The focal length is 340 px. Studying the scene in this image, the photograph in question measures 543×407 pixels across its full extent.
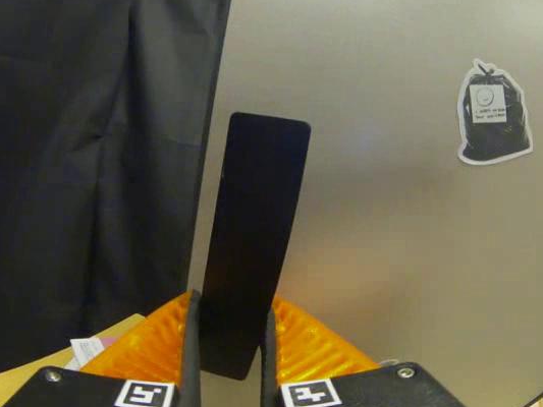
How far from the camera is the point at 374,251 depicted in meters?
0.17

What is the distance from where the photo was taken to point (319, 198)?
0.17 meters

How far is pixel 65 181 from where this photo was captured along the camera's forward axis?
2.347ft

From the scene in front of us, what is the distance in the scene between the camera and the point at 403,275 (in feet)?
0.56

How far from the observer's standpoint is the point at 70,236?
0.76 metres

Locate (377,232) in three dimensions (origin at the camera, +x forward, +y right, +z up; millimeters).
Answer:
(170, 57, -19)

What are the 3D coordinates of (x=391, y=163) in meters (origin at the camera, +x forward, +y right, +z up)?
(0.160, 0.063, 0.021)

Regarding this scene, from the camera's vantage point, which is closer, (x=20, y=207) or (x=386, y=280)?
(x=386, y=280)

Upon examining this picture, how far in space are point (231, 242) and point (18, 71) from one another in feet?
2.57

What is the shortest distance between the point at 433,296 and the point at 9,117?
0.85 metres

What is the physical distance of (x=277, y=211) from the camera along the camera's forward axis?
133mm

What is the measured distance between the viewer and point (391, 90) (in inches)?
5.97

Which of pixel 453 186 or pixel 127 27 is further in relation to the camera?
pixel 127 27

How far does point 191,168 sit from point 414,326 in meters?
0.68

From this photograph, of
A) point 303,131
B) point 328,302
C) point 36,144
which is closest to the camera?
point 303,131

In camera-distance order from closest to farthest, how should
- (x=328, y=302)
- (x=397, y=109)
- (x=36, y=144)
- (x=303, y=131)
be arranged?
(x=303, y=131) < (x=397, y=109) < (x=328, y=302) < (x=36, y=144)

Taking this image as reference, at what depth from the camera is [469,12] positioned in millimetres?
129

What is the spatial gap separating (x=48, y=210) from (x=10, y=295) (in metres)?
0.31

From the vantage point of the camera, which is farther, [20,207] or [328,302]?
[20,207]

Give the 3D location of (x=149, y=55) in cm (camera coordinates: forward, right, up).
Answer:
(71.4, -31.1, 42.8)

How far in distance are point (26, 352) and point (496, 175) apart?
1.14 m

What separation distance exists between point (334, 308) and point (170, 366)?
0.12m

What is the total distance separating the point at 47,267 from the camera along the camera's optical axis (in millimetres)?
713
